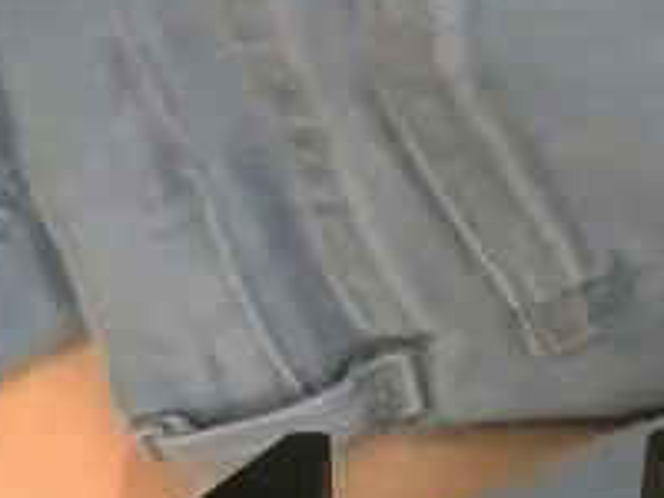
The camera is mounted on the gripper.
1. Find the depth of the point at (572, 393). A rough figure will do. Write numbers in words.
Twenty-two centimetres
2. Estimate how far from the lens the point at (595, 200) is. A rough figure will do. Write numbers in words.
Eighteen centimetres
3. Tell me which of the point at (652, 370) and the point at (582, 104) sits nearer to the lens.
The point at (582, 104)
4. What's the camera depth reading for the point at (107, 463)? A rough figure will do. Write numbers in words.
Twenty-six centimetres
5. Along the viewing direction, how far away is the point at (134, 443)? A rough figure will do. Write numbers in words.
Twenty-six centimetres
